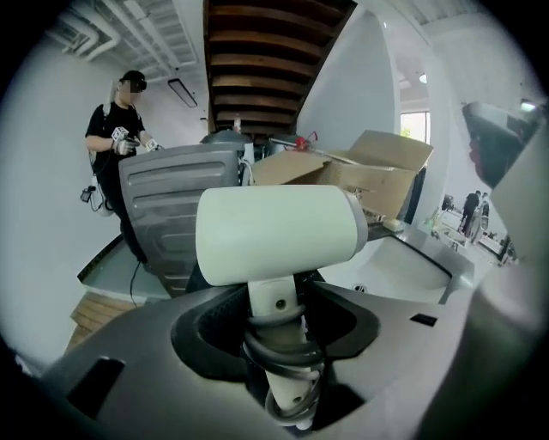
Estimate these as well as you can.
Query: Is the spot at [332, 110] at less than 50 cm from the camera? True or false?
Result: False
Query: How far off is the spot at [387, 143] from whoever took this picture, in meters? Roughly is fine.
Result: 0.64 m
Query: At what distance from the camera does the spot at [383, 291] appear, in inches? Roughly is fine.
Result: 14 in
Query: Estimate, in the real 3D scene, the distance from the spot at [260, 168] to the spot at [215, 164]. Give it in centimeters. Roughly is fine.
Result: 20 cm
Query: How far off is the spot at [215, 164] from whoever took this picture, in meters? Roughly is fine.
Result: 0.41 m
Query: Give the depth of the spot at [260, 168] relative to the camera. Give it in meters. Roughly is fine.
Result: 0.55 m
